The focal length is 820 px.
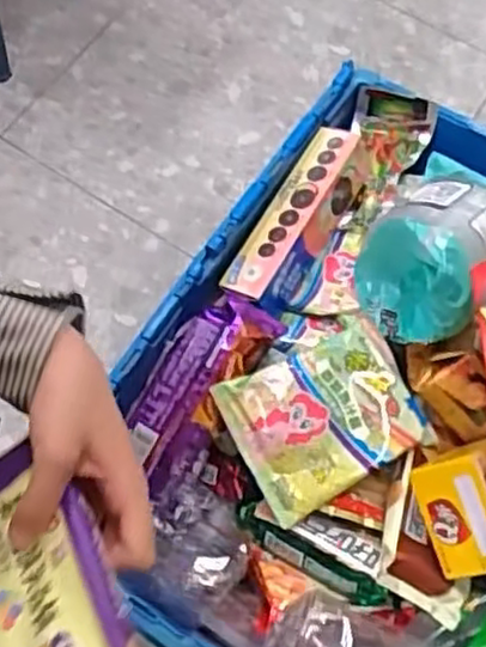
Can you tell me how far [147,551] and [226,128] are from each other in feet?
4.202

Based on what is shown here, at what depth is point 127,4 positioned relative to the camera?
68.33 inches

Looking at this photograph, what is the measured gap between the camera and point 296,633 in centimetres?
59.0

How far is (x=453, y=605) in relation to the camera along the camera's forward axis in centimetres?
67.0

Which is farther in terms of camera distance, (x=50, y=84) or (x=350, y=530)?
(x=50, y=84)

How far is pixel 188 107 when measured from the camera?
1.665m

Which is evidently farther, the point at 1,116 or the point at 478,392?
the point at 1,116

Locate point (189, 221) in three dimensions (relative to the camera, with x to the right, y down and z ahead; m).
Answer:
(-0.100, -0.192, 1.537)

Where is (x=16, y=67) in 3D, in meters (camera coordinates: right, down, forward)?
(-0.471, -0.532, 1.655)

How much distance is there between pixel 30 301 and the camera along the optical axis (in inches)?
18.64

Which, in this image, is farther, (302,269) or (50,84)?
(50,84)

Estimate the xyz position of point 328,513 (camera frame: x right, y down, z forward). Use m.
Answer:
(0.072, 0.161, 0.718)

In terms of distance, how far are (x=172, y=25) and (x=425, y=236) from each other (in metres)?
1.198

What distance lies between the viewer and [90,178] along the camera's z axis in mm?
1587

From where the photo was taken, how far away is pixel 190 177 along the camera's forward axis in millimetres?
1601

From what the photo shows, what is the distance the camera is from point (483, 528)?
63.9cm

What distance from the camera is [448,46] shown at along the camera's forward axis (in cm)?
173.7

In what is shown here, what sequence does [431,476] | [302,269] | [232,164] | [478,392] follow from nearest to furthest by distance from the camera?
[431,476] < [478,392] < [302,269] < [232,164]

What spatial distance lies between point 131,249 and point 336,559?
0.952 m

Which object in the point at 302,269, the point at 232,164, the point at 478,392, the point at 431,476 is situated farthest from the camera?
the point at 232,164

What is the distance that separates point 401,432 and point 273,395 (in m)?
0.114

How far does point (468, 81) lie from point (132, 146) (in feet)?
2.368

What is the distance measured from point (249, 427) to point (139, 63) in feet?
3.838
